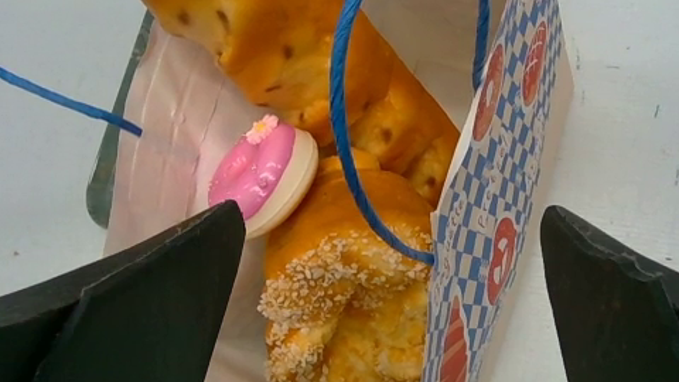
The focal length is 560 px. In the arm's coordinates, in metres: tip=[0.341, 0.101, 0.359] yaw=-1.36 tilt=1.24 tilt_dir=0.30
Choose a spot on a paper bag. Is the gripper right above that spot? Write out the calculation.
Paper bag: pixel (188, 108)
Spot straight below the gripper: (456, 268)
Offset right in the image ≈ -0.155 m
Offset up in the image ≈ 0.096 m
Image right, in the arm's axes = (cos(yaw), sin(yaw)) = (cos(-1.36), sin(-1.36)) = (0.209, -0.978)
Image up, in the arm's axes = (-sin(yaw), cos(yaw)) = (0.978, 0.209)
Move = offset right × image right + offset up × image up = -0.155 × (0.209, -0.978) + 0.096 × (0.978, 0.209) = (0.061, 0.172) m
Goal = tip + move = (0.341, 0.101) + (0.061, 0.172) = (0.402, 0.273) m
Distance to move = √(0.061² + 0.172²) = 0.182 m
Lined up (within 0.02 m)? 0.182 ≥ 0.02, so no
